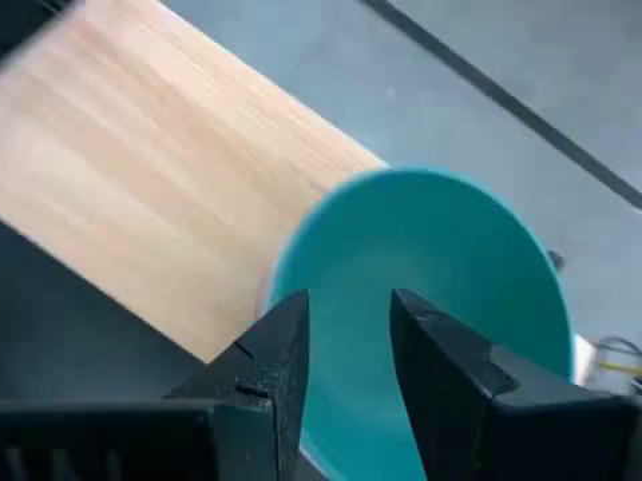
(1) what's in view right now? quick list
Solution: A round teal container, a light wooden board, black gripper fingers, a grey floor with a dark line, and some thin wires at the right edge.
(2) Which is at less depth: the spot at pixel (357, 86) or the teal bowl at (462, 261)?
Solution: teal bowl at (462, 261)
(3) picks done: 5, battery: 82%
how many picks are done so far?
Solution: 5 picks
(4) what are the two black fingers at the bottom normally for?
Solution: They're for gripping and holding objects.
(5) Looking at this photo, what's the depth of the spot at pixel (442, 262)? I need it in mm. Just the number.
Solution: 284
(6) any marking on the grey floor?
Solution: Yes, a straight dark line runs diagonally across it.
